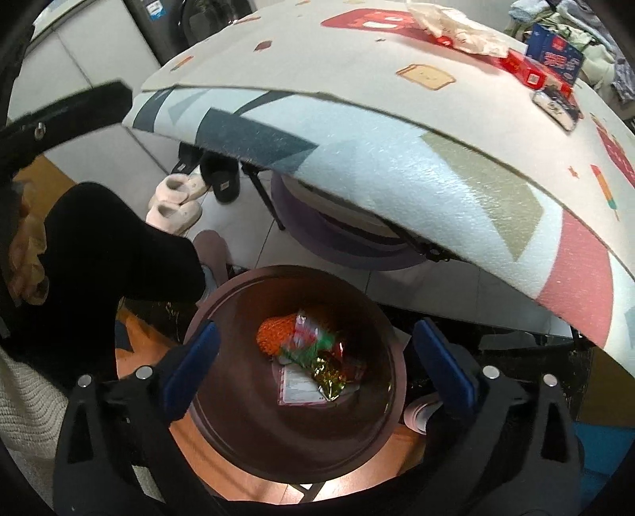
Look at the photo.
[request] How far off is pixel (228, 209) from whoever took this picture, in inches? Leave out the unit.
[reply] 29.6
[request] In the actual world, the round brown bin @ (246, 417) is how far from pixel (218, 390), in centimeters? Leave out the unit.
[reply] 6.1
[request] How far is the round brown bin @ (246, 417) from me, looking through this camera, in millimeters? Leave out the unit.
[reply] 297
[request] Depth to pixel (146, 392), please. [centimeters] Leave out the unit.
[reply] 5.3
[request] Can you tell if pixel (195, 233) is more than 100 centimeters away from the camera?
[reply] no
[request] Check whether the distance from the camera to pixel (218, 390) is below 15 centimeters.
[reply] no
